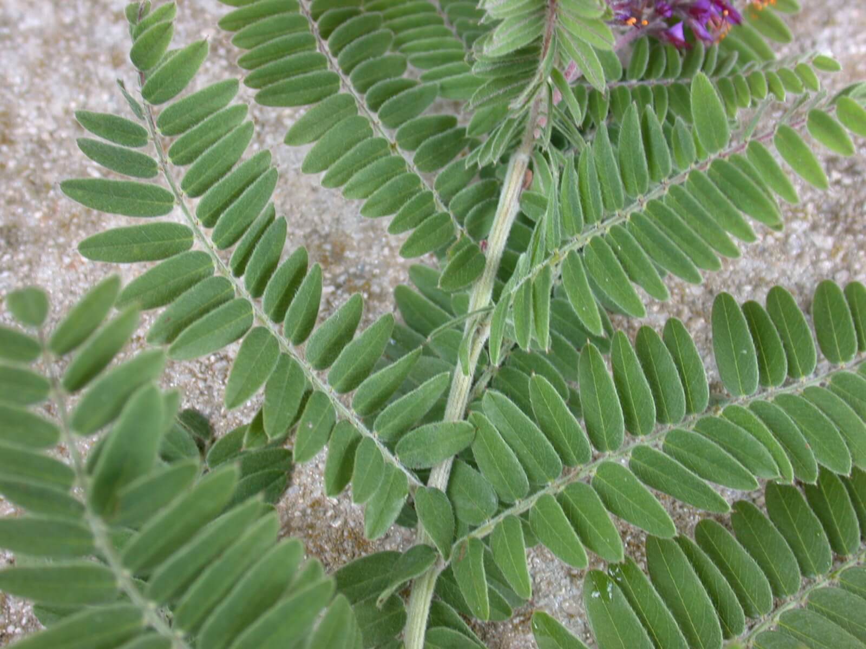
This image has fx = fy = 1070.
Of the green leaflet at pixel column 128, row 449 and the surface at column 851, row 543, the more distant from the viewpoint is the surface at column 851, row 543.
The plant stem at pixel column 257, row 306 sits 14.5 cm from the camera.
The estimated depth of the surface at column 755, row 381 from the camera is 14.7 cm.
The Euclidean distance from the green leaflet at pixel column 128, row 449 to the plant stem at pixel column 257, row 306 measures 4.2 cm.
The surface at column 157, row 30 sits 14.2 cm from the camera.
